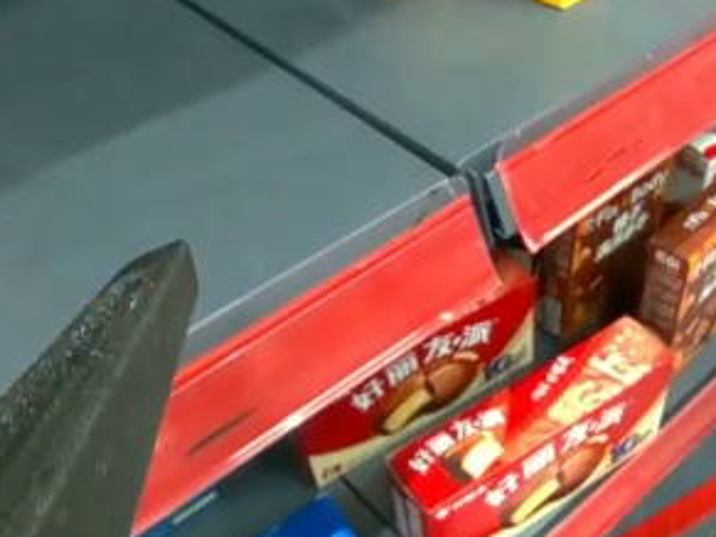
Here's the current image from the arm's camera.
| lens-to-spot at pixel <572, 417> distance | 57.3 centimeters |
| shallower of the spot at pixel <441, 173> and the spot at pixel <446, 466> | the spot at pixel <441, 173> |
| real distance the spot at pixel <557, 323> to the spot at pixel <441, 173> | 47.5 centimeters |
| the spot at pixel <158, 72> depth estimate | 37.6 centimeters |
| distance camera to the spot at pixel <490, 250> | 31.6 centimeters |
| farther item, the spot at pixel <557, 323> vs the spot at pixel <675, 104> | the spot at pixel <557, 323> |
